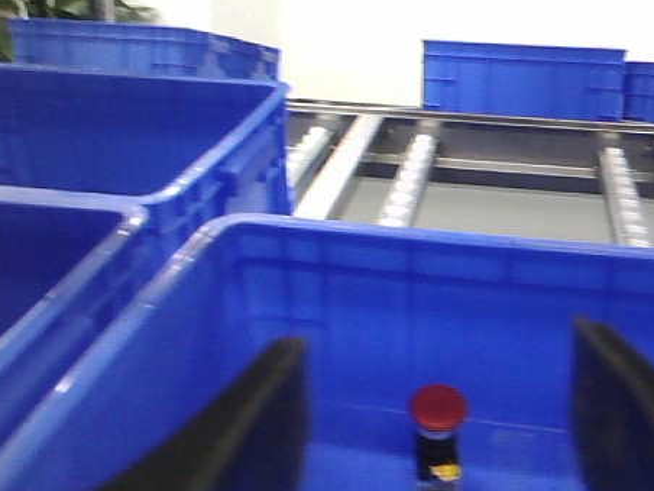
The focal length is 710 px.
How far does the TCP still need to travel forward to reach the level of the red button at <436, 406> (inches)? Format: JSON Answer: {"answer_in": 11.1}
